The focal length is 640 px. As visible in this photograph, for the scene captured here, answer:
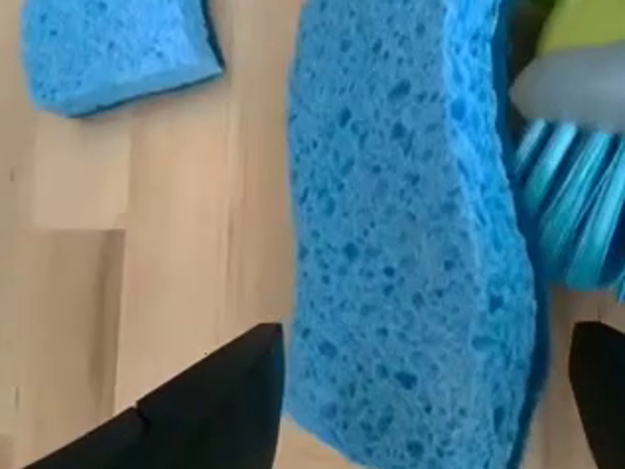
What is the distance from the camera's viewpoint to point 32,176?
22.6 centimetres

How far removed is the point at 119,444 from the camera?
0.07 meters

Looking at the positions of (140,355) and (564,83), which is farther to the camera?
(140,355)

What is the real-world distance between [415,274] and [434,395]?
22mm

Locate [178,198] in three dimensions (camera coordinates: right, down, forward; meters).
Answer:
(-0.038, -0.011, 0.192)

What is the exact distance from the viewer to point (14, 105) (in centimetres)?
23.4

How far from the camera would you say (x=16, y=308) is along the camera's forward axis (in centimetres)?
22.5

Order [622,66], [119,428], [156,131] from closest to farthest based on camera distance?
[119,428], [622,66], [156,131]

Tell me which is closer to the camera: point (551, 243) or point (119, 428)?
point (119, 428)

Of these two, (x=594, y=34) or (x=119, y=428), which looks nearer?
(x=119, y=428)

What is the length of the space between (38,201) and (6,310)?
39 mm

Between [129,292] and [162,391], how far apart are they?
12.3 centimetres

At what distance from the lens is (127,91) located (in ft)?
0.64

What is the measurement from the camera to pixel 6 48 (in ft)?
0.78

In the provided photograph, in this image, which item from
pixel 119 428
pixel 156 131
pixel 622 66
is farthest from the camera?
pixel 156 131

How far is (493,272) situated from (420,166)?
0.075 feet

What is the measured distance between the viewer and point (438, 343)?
0.367 ft

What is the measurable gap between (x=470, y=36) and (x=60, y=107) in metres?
0.14

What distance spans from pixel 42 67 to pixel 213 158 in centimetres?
6.7

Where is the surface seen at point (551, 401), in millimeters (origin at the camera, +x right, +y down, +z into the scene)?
(52, 36, 133)

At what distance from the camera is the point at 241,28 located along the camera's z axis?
0.605 feet

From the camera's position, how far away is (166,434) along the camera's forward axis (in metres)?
0.07

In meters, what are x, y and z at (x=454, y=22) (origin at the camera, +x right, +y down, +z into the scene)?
(0.024, -0.036, 0.107)
